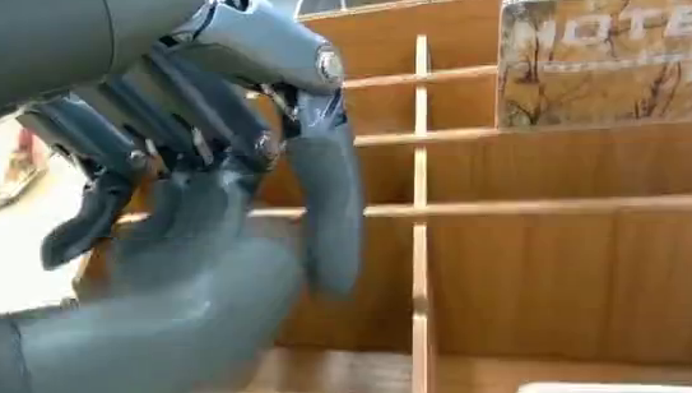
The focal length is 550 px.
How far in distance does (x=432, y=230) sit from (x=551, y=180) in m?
0.04

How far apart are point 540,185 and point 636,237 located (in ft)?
0.10

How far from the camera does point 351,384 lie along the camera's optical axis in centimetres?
16.6

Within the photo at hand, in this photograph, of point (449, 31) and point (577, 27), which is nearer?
point (577, 27)

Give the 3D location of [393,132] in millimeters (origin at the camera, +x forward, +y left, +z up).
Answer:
(184, -15, 21)

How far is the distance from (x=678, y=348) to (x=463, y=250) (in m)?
0.06

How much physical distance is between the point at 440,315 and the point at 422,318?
0.03m

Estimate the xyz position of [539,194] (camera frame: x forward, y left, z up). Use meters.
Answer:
(0.161, -0.054, 0.000)

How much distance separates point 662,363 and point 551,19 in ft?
0.33

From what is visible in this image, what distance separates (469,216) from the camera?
14.3 centimetres

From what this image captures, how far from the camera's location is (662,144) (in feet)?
0.48

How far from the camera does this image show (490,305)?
15.7 centimetres

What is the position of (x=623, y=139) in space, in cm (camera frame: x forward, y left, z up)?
(14.9, -7.2, 1.5)

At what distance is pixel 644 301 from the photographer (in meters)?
0.15

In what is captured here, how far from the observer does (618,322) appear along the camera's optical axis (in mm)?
152

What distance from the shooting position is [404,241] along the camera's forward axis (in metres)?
0.15

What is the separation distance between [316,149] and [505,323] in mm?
76

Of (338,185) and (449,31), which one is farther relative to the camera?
(449,31)

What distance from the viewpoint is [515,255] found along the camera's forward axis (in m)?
0.15

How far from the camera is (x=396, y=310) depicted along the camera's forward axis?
165 millimetres
